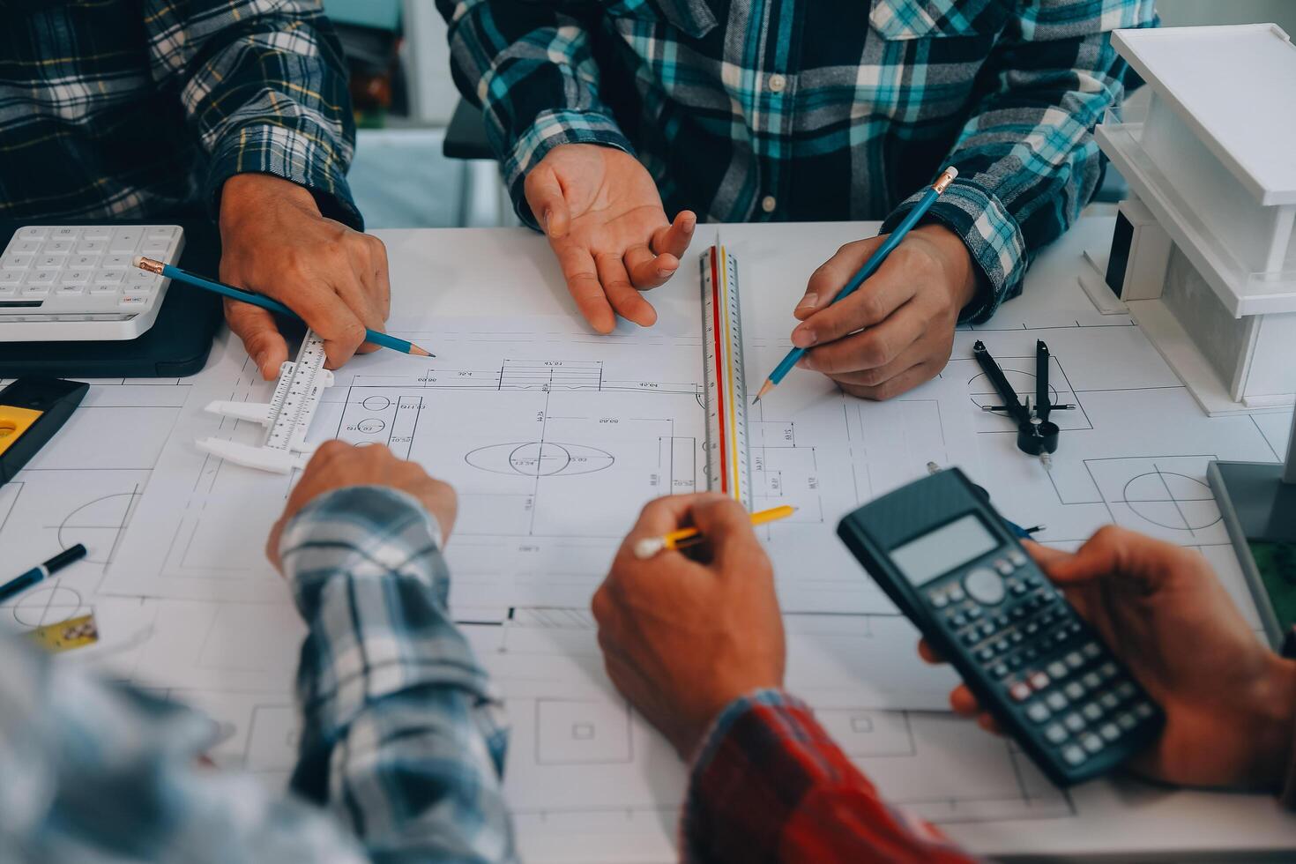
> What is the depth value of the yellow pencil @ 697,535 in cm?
76.9
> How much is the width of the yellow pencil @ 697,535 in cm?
0.7
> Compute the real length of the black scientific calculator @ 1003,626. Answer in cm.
16.4
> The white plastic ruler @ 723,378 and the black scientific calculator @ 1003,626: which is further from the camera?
white plastic ruler
